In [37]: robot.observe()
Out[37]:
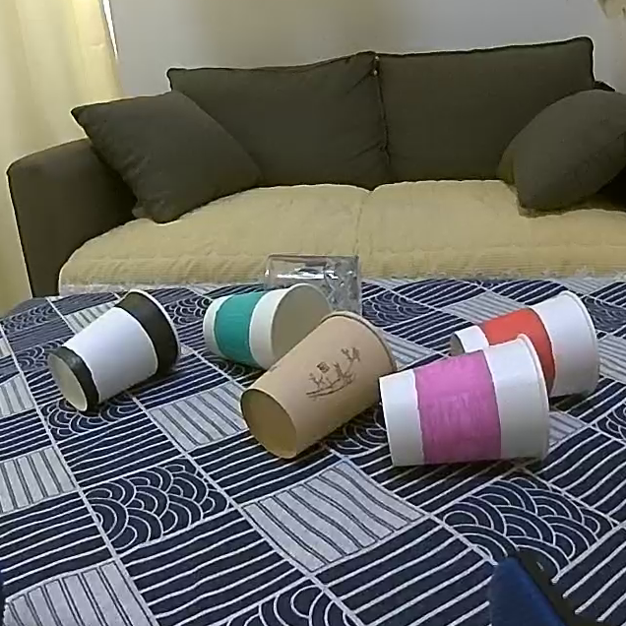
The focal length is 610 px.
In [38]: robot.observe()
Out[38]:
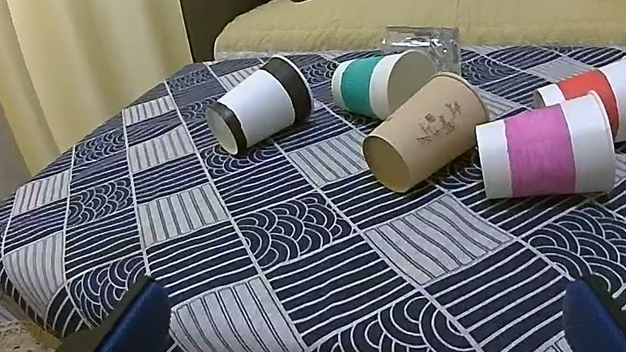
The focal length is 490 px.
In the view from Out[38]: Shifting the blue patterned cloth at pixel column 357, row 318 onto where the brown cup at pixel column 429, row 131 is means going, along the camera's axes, 0.052m to the right, 0.109m up and 0.096m forward.
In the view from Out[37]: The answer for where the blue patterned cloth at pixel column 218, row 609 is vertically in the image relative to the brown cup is down.
